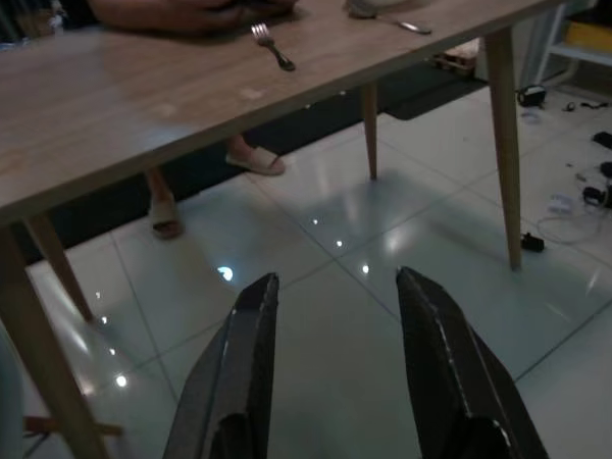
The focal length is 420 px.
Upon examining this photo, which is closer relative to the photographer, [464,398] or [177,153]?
[464,398]

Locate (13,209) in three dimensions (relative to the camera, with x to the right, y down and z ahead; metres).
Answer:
(-0.233, -0.016, 0.329)

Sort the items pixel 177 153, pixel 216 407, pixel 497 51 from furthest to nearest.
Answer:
pixel 497 51 → pixel 177 153 → pixel 216 407

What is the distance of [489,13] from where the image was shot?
20.99 inches

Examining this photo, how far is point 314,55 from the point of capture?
0.501m

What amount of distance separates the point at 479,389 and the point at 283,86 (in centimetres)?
41.3

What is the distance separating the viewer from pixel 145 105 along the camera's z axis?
0.442m

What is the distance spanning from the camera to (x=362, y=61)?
1.522 ft

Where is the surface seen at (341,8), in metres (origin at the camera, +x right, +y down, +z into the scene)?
(0.055, -0.347, 0.655)

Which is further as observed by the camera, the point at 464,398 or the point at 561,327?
the point at 561,327

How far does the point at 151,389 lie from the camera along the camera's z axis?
0.965m

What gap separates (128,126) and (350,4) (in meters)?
0.413

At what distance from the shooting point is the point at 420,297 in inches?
3.72

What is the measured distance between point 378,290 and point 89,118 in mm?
853

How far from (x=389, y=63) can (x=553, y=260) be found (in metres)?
0.919

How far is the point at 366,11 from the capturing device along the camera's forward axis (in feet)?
1.996

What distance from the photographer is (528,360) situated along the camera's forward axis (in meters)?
0.913

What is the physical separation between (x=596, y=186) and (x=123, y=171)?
4.821 feet

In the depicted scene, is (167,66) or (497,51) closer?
(167,66)

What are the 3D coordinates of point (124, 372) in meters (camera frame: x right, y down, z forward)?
(-0.441, 0.349, 1.007)

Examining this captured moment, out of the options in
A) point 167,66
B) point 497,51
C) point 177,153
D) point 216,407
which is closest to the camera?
point 216,407

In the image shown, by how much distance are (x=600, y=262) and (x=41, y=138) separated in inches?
49.96

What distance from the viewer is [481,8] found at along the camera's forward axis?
21.87 inches
